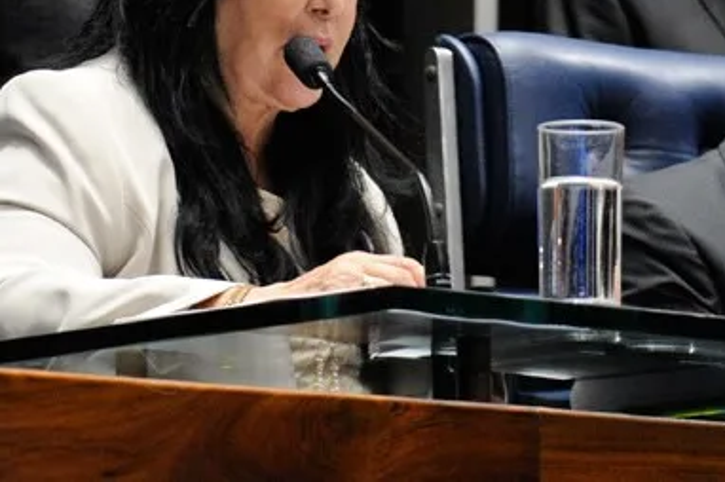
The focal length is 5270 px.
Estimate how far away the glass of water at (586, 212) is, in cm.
407.4
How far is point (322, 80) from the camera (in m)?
4.605
